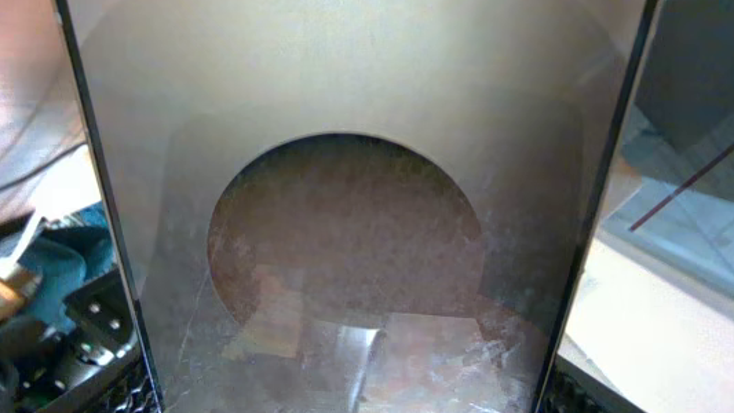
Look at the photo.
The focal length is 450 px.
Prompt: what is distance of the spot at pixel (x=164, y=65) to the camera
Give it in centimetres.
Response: roughly 7.0 cm

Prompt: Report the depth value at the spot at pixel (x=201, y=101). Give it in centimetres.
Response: roughly 7.2 cm

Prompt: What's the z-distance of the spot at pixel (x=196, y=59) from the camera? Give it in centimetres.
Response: roughly 7.0 cm

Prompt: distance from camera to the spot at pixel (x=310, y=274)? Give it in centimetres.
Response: roughly 8.4 cm

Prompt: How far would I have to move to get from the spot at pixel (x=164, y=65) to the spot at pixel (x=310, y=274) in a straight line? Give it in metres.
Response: roughly 0.044 m

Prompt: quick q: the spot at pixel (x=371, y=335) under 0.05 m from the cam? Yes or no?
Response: no

